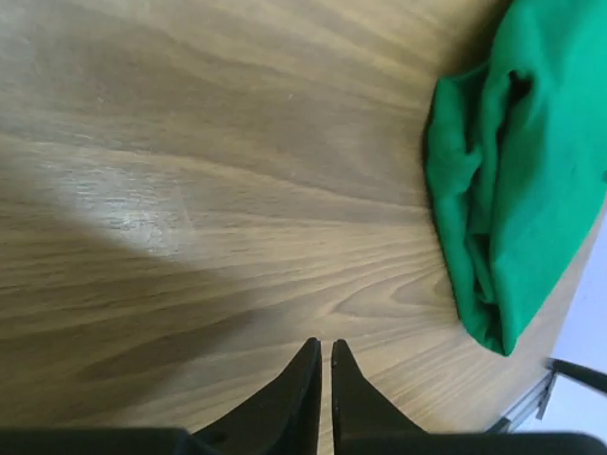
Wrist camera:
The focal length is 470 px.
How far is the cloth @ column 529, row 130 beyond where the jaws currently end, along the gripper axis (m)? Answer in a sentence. The forward offset of the cloth @ column 529, row 130 from the gripper's fingertips along the gripper's pointing direction is 0.094 m.
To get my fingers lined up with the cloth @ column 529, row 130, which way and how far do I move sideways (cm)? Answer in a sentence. For the fingers to line up with the cloth @ column 529, row 130, the hand should shift 8.3 cm right.
